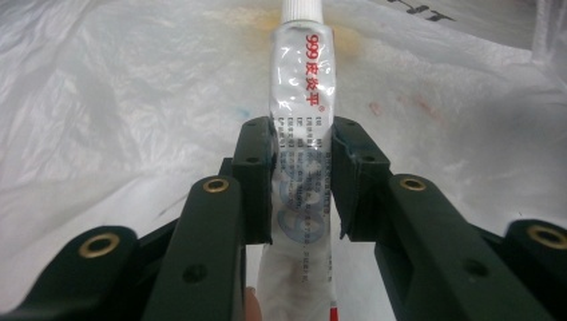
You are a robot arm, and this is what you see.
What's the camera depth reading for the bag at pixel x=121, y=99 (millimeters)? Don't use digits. two hundred thirteen millimetres
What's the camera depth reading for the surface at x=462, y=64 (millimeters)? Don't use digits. two hundred seventy-nine millimetres
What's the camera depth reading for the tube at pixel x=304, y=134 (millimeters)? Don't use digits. ninety-four millimetres
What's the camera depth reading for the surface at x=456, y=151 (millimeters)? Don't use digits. two hundred eighteen millimetres
